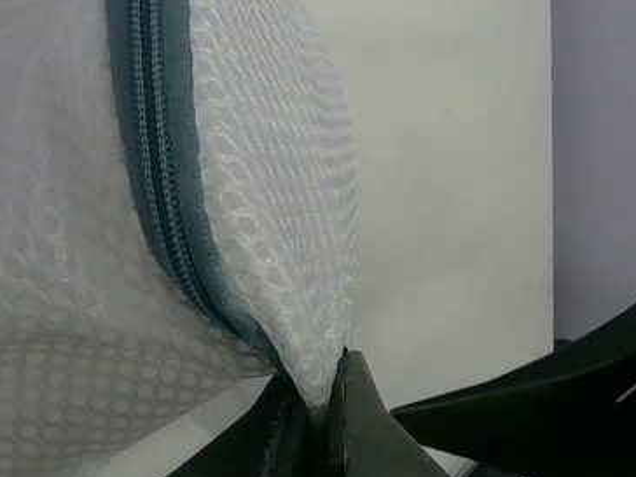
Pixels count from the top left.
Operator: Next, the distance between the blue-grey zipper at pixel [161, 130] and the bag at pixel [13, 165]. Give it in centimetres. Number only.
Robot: 3.3
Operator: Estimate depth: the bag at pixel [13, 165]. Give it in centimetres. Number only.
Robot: 12.7
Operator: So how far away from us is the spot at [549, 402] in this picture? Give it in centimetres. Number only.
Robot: 24.4
